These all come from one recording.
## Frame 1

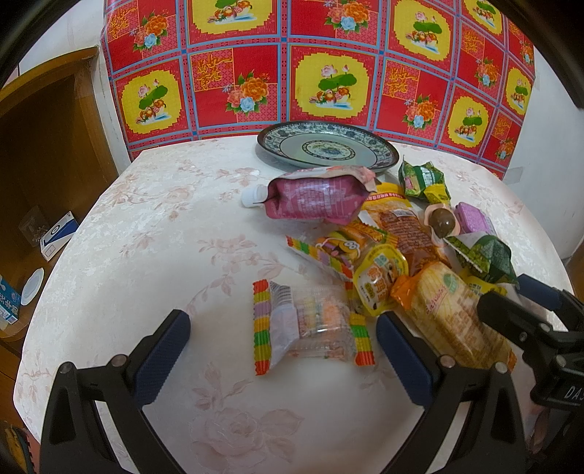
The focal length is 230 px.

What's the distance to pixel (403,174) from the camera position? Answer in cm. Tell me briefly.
Roughly 18.8 cm.

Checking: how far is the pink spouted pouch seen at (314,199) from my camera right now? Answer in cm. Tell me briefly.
Roughly 12.0 cm.

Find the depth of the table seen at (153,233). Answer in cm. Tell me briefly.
16.0 cm or so.

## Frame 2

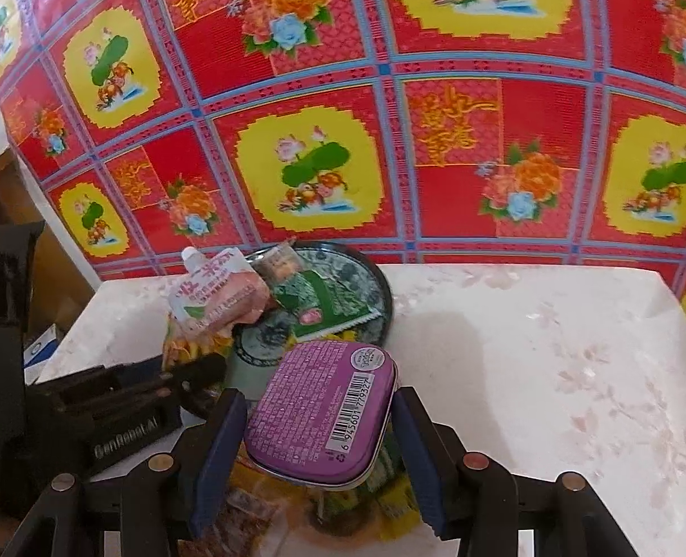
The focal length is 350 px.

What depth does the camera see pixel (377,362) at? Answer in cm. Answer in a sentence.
Its depth is about 12.0 cm.

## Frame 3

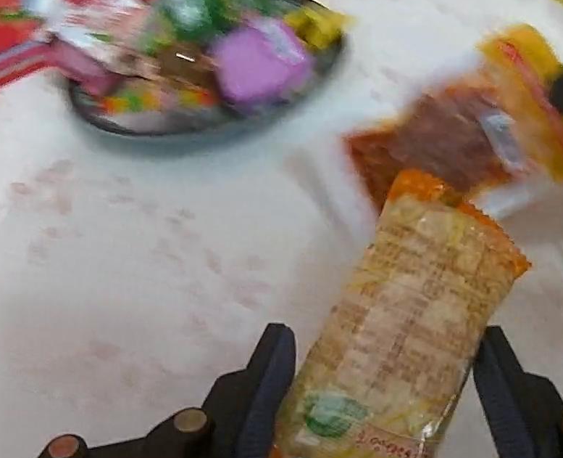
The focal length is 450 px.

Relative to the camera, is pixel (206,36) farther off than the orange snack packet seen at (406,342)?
Yes

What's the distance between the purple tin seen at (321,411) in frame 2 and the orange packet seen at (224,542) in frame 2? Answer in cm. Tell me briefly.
Roughly 11.3 cm.

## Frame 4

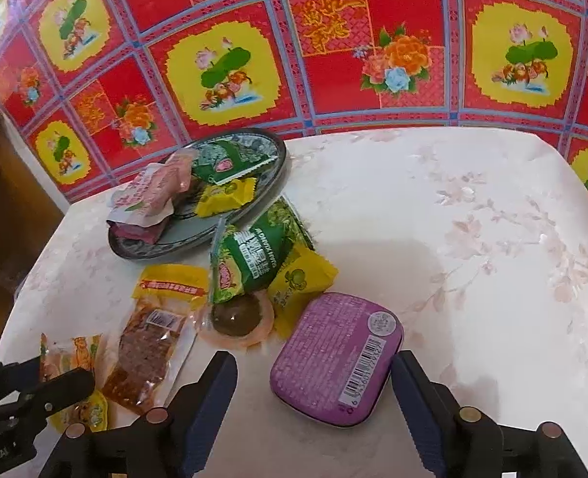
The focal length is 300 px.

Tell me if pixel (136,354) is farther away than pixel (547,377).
Yes

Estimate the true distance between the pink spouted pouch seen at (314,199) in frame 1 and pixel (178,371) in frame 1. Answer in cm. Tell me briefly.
Roughly 11.8 cm.

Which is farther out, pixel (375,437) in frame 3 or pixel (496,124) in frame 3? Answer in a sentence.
Pixel (496,124) in frame 3 is the farther one.

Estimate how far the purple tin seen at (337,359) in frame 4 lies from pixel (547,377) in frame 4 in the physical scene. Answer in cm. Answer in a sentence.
It's about 10.2 cm.

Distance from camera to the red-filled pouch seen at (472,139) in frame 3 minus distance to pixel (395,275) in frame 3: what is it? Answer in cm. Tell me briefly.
by 3.9 cm

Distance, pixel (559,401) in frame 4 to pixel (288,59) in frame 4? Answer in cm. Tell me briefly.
About 31.6 cm apart.

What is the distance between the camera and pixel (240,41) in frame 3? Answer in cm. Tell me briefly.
22.5 cm.

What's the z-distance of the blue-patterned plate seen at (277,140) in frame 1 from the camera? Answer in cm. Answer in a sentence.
The camera is 27.0 cm from the blue-patterned plate seen at (277,140) in frame 1.

